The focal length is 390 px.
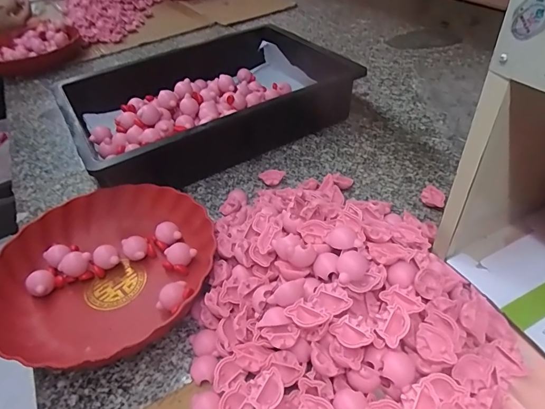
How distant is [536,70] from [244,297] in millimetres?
298

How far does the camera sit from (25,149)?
674mm

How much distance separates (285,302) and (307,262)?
45 mm

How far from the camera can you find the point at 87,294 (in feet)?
1.461

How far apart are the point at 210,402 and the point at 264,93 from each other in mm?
514

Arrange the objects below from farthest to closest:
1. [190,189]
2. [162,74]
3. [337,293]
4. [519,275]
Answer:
[162,74] > [190,189] > [519,275] > [337,293]

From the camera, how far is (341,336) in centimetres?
34.0

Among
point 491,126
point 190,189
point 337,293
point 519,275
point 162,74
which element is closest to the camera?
point 491,126

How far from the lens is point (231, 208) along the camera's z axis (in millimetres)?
519

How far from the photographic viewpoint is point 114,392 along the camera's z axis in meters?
0.362

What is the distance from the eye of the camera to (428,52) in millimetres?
856

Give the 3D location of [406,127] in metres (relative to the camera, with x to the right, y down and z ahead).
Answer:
(0.223, -0.128, 0.649)

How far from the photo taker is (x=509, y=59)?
0.285 meters

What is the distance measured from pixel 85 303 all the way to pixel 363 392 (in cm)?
31.2

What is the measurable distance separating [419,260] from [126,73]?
59.6cm

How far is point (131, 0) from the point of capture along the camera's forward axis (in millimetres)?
1159

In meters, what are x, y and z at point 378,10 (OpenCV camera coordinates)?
(0.274, -0.500, 1.007)

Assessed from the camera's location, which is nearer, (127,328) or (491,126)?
(491,126)

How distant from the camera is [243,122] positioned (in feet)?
1.829

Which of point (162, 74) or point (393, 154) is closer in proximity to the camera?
point (393, 154)

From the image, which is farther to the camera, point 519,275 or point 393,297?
point 519,275

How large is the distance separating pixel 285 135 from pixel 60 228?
345 mm

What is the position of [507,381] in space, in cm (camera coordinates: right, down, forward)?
(19.7, 14.8, 32.7)
